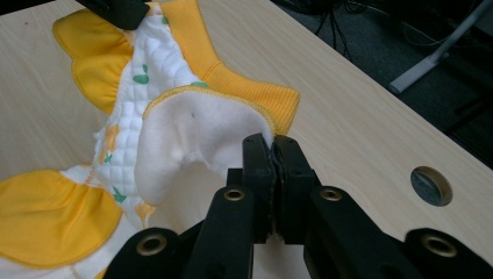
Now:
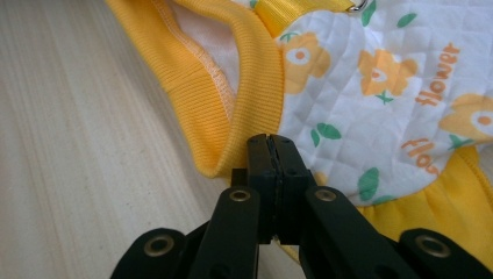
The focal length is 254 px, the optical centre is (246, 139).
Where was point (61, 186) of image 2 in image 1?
out of view
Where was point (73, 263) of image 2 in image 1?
out of view
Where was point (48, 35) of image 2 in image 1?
out of view
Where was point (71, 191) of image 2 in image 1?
out of view
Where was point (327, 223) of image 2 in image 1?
on the gripper
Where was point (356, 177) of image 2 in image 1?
out of view
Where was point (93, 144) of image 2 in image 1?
out of view
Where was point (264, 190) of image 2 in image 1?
on the gripper
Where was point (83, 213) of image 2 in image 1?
out of view
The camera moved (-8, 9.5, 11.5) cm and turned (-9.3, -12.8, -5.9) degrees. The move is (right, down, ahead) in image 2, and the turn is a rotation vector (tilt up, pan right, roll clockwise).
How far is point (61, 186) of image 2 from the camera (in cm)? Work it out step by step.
Same point in image 1: out of view, so can't triangulate
Depth by eye ≈ 12.7 cm
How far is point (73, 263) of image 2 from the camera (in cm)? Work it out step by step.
Same point in image 1: out of view, so can't triangulate
Depth by eye ≈ 11.4 cm
